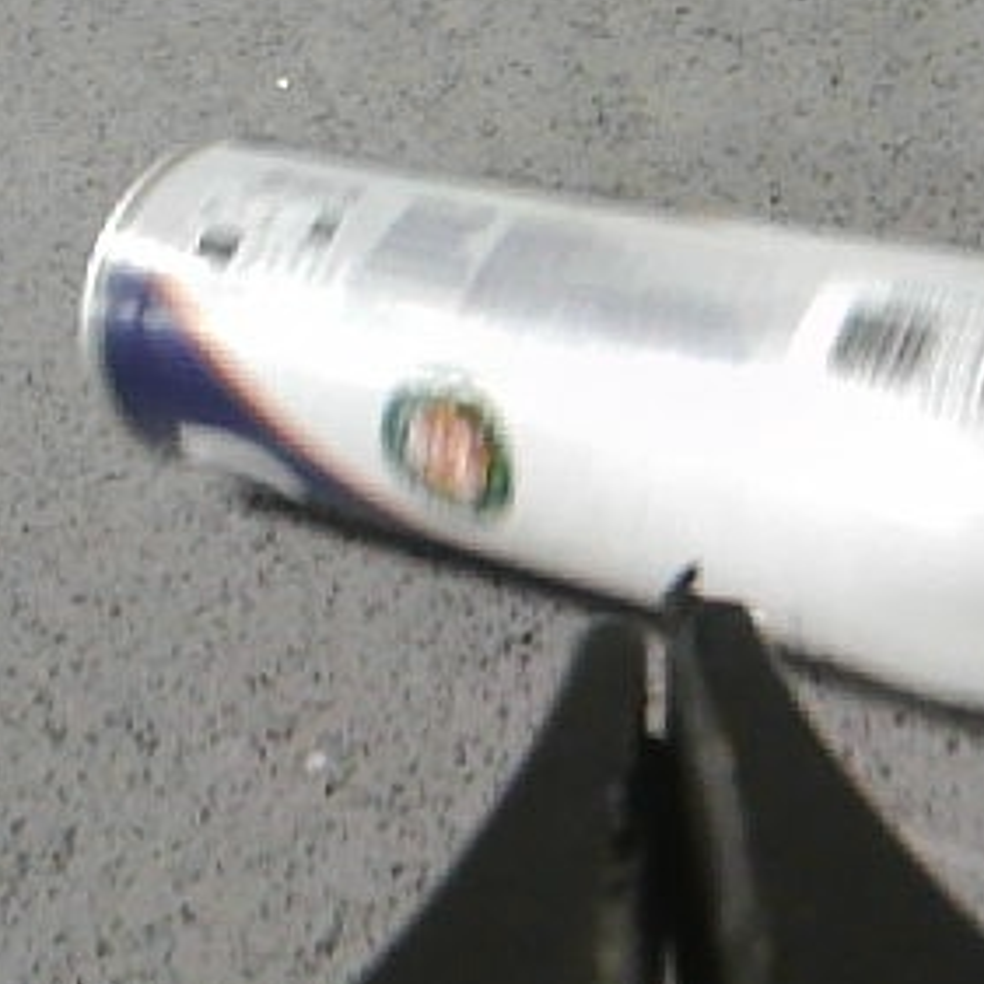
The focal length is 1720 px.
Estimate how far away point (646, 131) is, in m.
0.439
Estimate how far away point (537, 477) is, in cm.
29.7
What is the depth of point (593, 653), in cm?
10.4
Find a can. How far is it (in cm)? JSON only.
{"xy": [908, 449], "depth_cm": 26.5}
